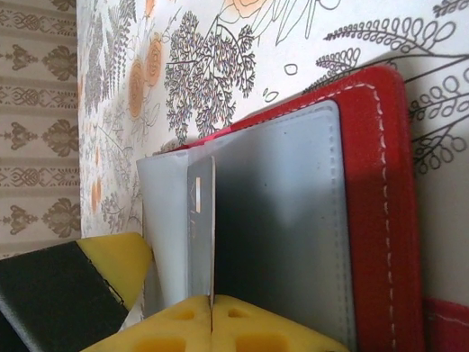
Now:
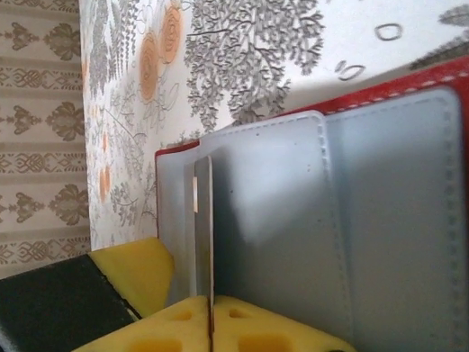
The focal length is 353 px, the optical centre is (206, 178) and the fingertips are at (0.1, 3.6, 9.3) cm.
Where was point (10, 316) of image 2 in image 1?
[14, 288]
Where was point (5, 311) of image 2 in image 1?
[9, 285]
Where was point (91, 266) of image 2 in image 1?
[79, 251]
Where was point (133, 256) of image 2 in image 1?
[115, 246]
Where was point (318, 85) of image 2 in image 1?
[252, 105]
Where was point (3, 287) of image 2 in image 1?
[6, 265]
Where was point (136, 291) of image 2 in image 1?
[117, 275]
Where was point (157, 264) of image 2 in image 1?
[137, 253]
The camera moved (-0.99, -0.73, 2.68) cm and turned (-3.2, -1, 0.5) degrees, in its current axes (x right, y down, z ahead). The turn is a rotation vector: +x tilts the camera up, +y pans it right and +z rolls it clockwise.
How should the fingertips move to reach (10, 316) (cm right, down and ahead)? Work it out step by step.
Same point in image 1: (14, 288)
Lens distortion: small
Corrected for the turn = (14, 288) rotated by (3.2, 1, -0.5) degrees = (26, 267)
Shift in y = 267 − 316 = -49 px
Pixels from centre = 267 − 178 = 89 px
Depth = (focal length × move down − pixels from centre × move ahead) / shift = (353 × (-0.73) − 89 × 2.68) / (-49) = (-257.69 − 238.52) / (-49) = -496.21 / (-49) = 10.1 cm
Right of the camera = (x − centre x) × depth / focal length = (10 − 206) × 10.1 / 353 = -5.6 cm
Down from the camera = (y − centre y) × depth / focal length = (316 − 178) × 10.1 / 353 = 3.9 cm
From the fingertips = (right, down, depth) − fingertips = (-5.6, 3.9, 10.1) − (0.1, 3.6, 9.3) = (-5.7, 0.3, 0.8) cm
Between the fingers? no
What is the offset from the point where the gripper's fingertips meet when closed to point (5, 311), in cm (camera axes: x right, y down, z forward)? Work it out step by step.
Same point in image 1: (9, 285)
Lens distortion: small
Corrected for the turn = (9, 285) rotated by (3.2, 1, -0.5) degrees = (21, 265)
Shift in y = 265 − 311 = -46 px
Pixels from centre = 265 − 178 = 87 px
Depth = (focal length × move down − pixels from centre × move ahead) / shift = (353 × (-0.73) − 87 × 2.68) / (-46) = (-257.69 − 233.16) / (-46) = -490.85 / (-46) = 10.7 cm
Right of the camera = (x − centre x) × depth / focal length = (5 − 206) × 10.7 / 353 = -6.1 cm
Down from the camera = (y − centre y) × depth / focal length = (311 − 178) × 10.7 / 353 = 4.0 cm
From the fingertips = (right, down, depth) − fingertips = (-6.1, 4.0, 10.7) − (0.1, 3.6, 9.3) = (-6.2, 0.4, 1.4) cm
Between the fingers? no
